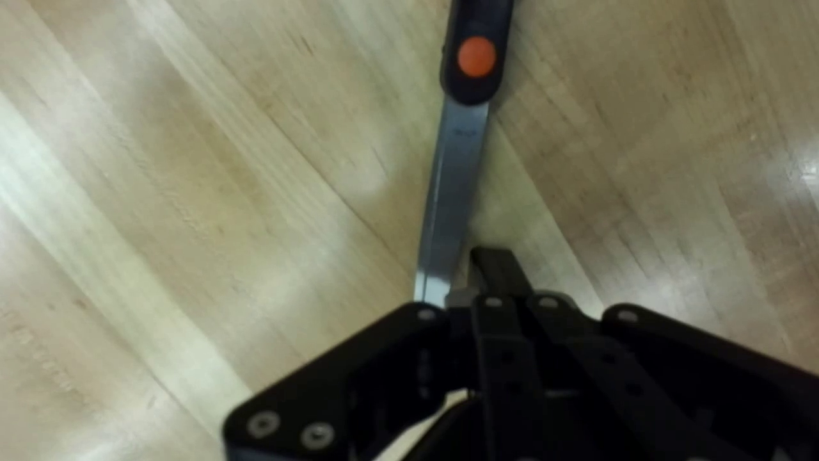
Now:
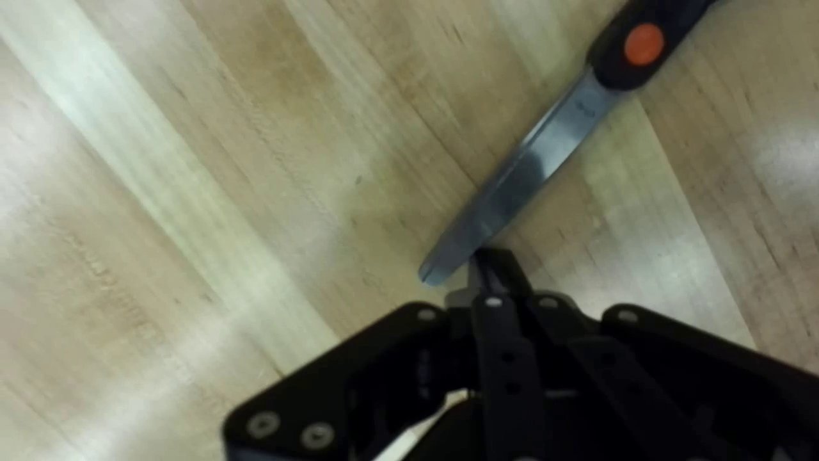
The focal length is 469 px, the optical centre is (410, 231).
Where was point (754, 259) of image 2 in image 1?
[621, 268]
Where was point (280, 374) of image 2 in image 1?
[158, 381]
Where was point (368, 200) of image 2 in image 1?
[232, 208]
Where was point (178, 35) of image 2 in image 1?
[35, 46]
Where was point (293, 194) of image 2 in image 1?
[158, 201]
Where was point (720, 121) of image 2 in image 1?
[574, 132]
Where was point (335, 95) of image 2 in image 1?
[192, 104]
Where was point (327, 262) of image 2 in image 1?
[197, 269]
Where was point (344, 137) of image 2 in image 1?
[204, 146]
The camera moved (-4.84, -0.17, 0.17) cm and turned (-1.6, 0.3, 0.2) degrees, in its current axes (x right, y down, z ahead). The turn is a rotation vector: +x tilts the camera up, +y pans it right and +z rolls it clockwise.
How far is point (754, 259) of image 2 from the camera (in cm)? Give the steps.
In image 1: (621, 268)
Lens distortion: small
Without the rotation = (621, 268) rotated by (1.6, -0.3, -0.2) degrees = (618, 254)
Shift in x = 618 - 754 = -136 px
Pixels from centre = 618 - 410 = 208 px
Depth = (focal length · move right - pixels from centre · move ahead) / shift = (469 · (-4.84) - 208 · 0.17) / (-136) = (-2269.96 - 35.36) / (-136) = -2305.32 / (-136) = 17.0 cm
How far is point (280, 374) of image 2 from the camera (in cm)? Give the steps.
In image 1: (158, 381)
Lens distortion: small
Without the rotation = (158, 381) rotated by (1.6, -0.3, -0.2) degrees = (157, 368)
Shift in x = 157 - 280 = -123 px
Pixels from centre = 157 - 410 = -253 px
Depth = (focal length · move right - pixels from centre · move ahead) / shift = (469 · (-4.84) - (-253) · 0.17) / (-123) = (-2269.96 - (-43.01)) / (-123) = -2226.95 / (-123) = 18.1 cm
